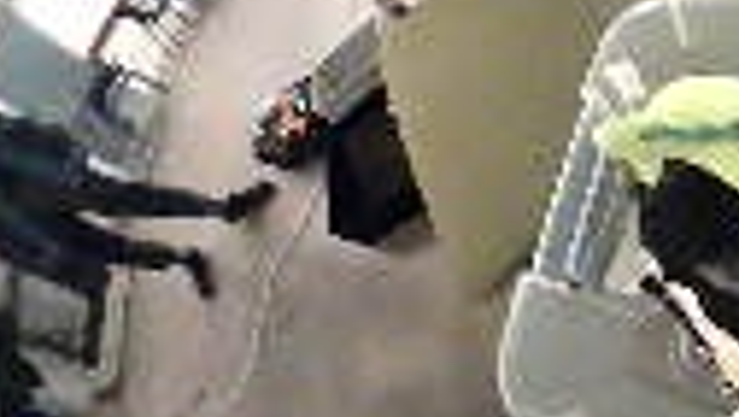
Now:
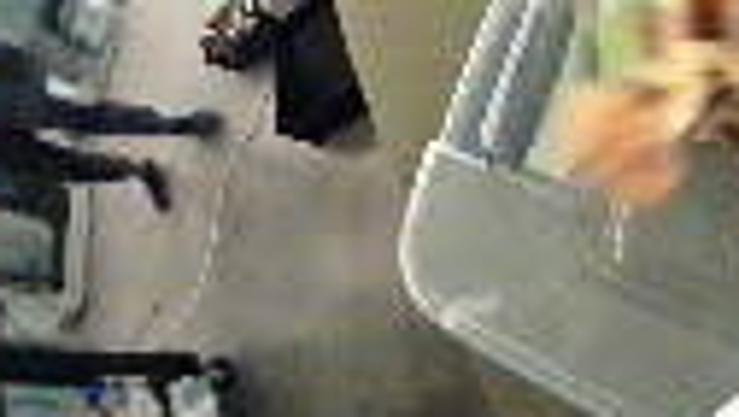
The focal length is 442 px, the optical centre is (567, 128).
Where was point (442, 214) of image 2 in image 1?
[535, 339]
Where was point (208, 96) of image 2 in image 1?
[255, 184]
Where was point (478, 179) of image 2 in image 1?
[566, 304]
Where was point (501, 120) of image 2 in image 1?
[583, 249]
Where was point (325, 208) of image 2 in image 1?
[376, 307]
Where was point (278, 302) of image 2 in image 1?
[325, 398]
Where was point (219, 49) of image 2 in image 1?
[271, 148]
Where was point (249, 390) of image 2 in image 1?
out of view
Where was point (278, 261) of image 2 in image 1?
[327, 357]
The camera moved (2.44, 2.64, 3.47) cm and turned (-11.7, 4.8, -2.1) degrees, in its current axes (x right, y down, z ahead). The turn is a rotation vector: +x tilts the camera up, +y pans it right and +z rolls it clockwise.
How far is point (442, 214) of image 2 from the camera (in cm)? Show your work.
In image 1: (535, 339)
Lens distortion: too large to triangulate
Depth ≈ 24.5 cm
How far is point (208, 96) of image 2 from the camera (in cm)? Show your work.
In image 1: (255, 184)
Lens distortion: too large to triangulate
Depth ≈ 157.5 cm
